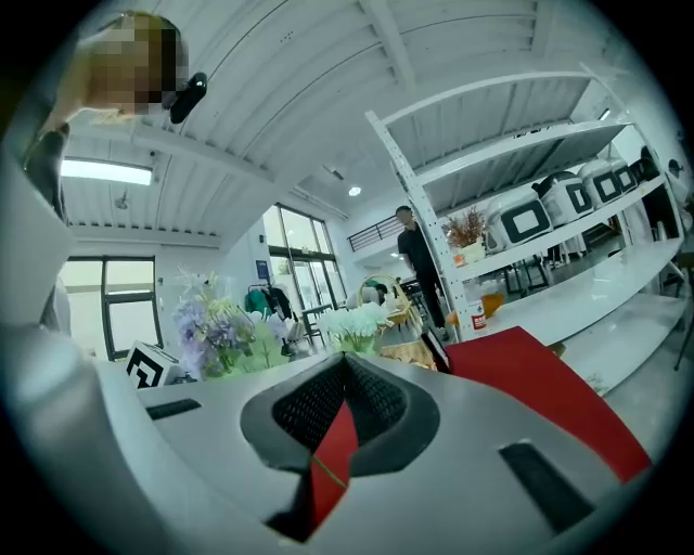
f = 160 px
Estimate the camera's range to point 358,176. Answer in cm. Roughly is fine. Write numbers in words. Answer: Five hundred nine centimetres
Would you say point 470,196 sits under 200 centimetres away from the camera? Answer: Yes
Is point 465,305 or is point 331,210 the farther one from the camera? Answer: Point 331,210
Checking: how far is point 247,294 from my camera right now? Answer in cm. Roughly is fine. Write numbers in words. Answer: Two hundred ninety-eight centimetres
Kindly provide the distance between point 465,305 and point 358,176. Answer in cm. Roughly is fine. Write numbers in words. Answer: Five hundred seventy-two centimetres
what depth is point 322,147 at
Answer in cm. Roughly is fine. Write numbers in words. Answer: One hundred fifty-nine centimetres
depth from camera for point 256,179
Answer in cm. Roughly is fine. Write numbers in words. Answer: One hundred sixty-seven centimetres
